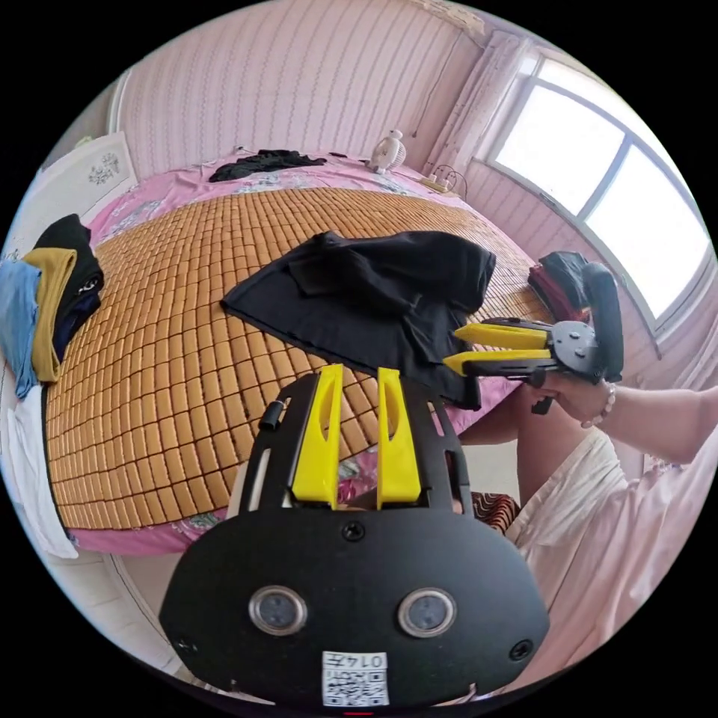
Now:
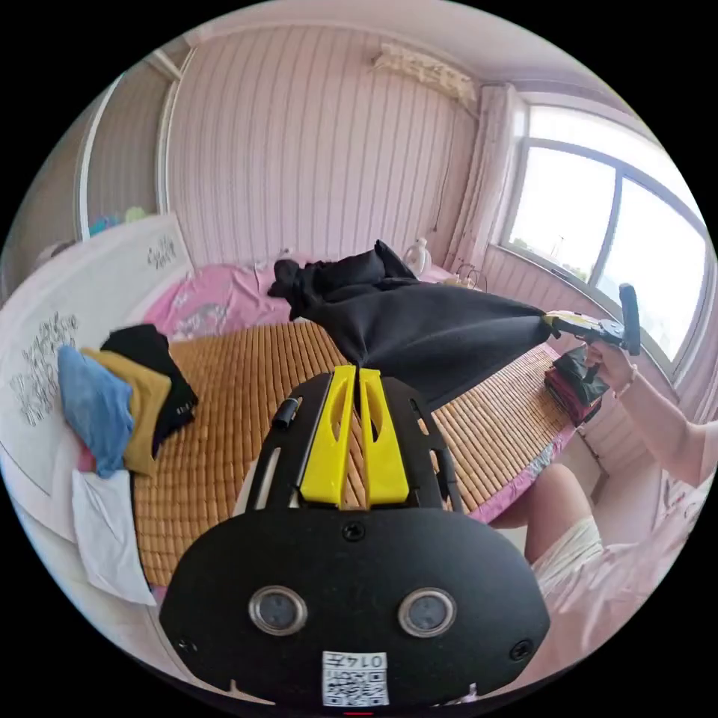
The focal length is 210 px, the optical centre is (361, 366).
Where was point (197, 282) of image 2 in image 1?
[138, 191]
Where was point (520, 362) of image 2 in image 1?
[500, 260]
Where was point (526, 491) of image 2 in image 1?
[513, 392]
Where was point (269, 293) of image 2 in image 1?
[211, 179]
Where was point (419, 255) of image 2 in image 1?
[392, 146]
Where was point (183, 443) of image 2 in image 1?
[86, 330]
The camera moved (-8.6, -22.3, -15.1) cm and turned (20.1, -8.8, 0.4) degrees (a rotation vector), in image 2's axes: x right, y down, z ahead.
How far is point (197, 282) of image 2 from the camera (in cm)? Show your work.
Same point in image 1: (138, 191)
Lens distortion: too large to triangulate
Depth by eye ≈ 143.7 cm
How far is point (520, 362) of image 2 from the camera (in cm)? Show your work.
Same point in image 1: (500, 260)
Lens distortion: too large to triangulate
Depth by eye ≈ 103.0 cm
